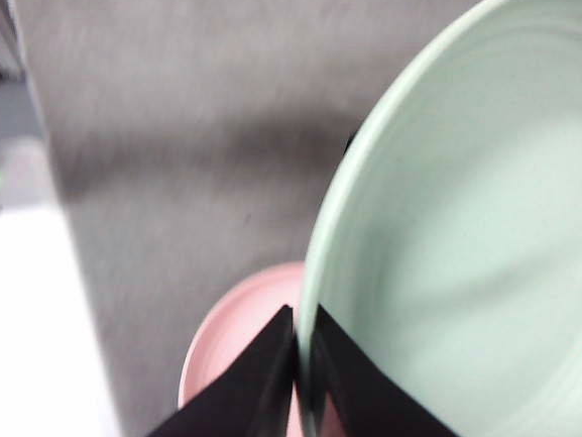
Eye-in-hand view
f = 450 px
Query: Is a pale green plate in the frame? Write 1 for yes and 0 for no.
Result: 1
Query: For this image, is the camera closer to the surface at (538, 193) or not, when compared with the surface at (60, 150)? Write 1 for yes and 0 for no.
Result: 1
